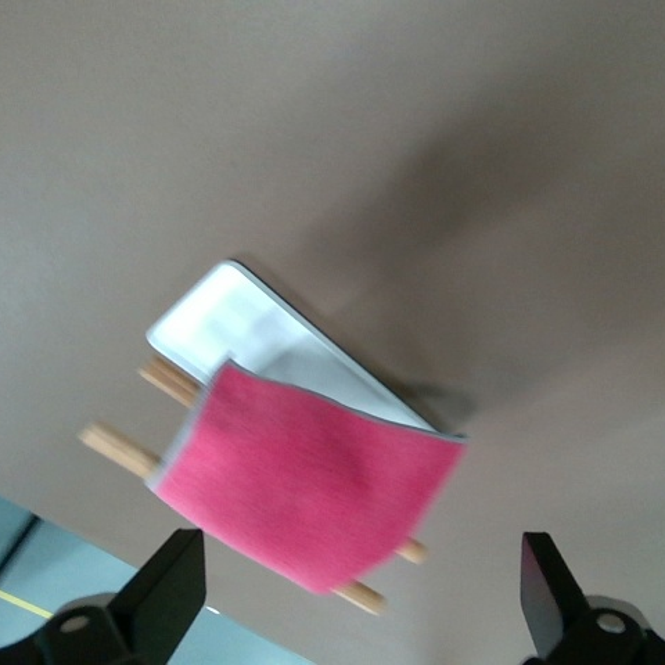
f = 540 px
- fingertips to the cloth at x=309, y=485, forward component along the approach axis only? Give it in mm. No need to be exact.
- 179 millimeters
- The gripper needs to line up with the cloth; what side-to-side move does that take? Give it in mm. No need to be exact.
- left by 48 millimeters
